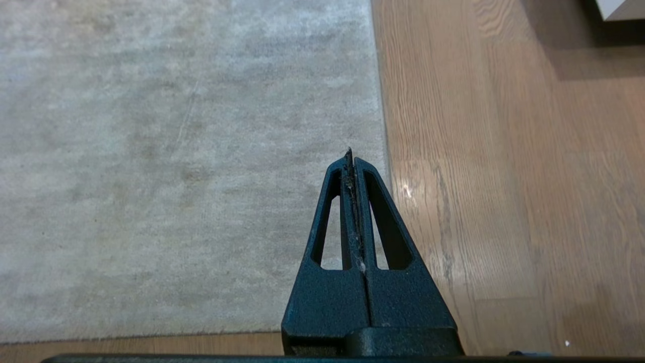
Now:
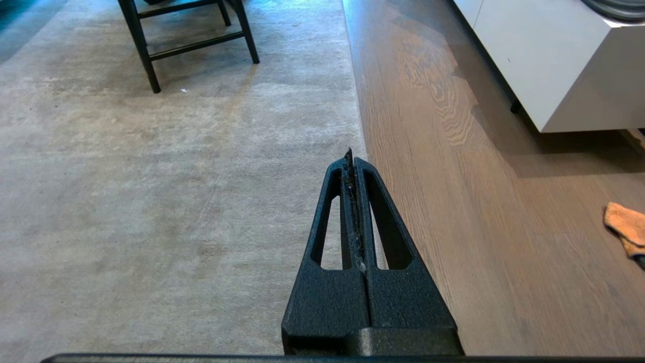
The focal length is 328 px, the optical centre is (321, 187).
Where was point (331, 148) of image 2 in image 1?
[332, 42]
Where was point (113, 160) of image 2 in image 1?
[64, 61]
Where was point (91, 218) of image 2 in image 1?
[54, 137]
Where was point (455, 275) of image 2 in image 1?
[470, 200]
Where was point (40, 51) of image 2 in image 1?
out of view
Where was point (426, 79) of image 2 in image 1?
out of view
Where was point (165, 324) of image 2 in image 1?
[156, 256]
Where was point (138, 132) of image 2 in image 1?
[88, 22]
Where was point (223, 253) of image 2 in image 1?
[210, 177]
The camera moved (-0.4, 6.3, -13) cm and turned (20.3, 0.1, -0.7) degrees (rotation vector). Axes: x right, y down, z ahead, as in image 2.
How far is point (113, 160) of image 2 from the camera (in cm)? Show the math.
Same point in image 1: (64, 61)
Lens distortion: small
Without the rotation = (64, 61) rotated by (-20.3, -0.1, 0.7) degrees = (81, 180)
Parallax in x = 81 - 113 = -32 px
Pixels from centre = 81 - 321 = -240 px
Depth = (focal length · move right - pixels from centre · move ahead) / parallax = (328 · (-0.4) - (-240) · (-13)) / (-32) = (-131.2 - 3120) / (-32) = -3251.2 / (-32) = 101.6 cm
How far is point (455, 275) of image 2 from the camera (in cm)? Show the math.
Same point in image 1: (470, 200)
Lens distortion: small
Without the rotation = (470, 200) rotated by (-20.3, -0.1, 0.7) degrees = (481, 325)
Parallax in y = 325 - 275 = 50 px
Pixels from centre = 325 - 187 = 138 px
Depth = (focal length · move down - pixels from centre · move ahead) / parallax = (328 · 6.3 - 138 · (-13)) / 50 = (2066.4 - (-1794)) / 50 = 3860.4 / 50 = 77.2 cm
